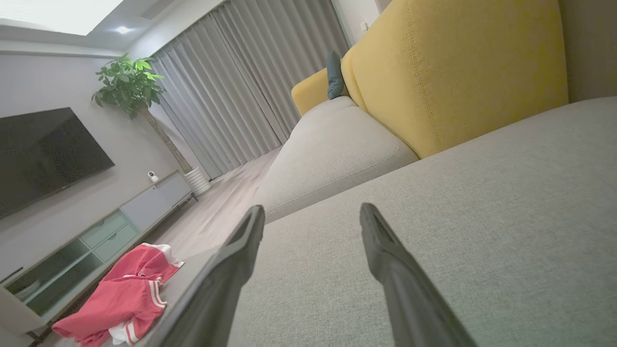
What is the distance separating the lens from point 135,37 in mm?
3362

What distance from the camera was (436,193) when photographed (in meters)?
0.318

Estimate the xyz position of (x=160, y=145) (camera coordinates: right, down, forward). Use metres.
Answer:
(-2.176, -0.694, 3.441)

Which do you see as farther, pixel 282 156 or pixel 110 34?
pixel 110 34

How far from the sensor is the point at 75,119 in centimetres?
238.7

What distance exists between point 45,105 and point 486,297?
11.712 feet

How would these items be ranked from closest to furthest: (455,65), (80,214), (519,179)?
(519,179), (455,65), (80,214)

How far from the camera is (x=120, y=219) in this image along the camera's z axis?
2195 millimetres

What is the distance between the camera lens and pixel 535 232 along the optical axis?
0.207 m

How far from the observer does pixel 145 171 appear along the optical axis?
3.044 m

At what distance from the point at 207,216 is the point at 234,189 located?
1.648 ft

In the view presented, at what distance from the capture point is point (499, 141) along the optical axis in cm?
36.8

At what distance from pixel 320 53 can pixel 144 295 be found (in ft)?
12.241

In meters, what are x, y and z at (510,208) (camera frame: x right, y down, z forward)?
(0.208, 0.016, 0.240)

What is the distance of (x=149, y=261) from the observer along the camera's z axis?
543 millimetres

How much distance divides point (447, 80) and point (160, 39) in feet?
14.024

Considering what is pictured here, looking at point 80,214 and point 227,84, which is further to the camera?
point 227,84

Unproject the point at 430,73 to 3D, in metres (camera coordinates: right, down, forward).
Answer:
(0.248, -0.245, 0.479)

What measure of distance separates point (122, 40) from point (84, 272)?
127.52 inches

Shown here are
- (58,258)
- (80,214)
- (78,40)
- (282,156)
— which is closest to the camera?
(282,156)

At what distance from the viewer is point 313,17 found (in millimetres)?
3220

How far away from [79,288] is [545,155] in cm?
261.7

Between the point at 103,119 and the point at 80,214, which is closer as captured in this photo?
the point at 80,214
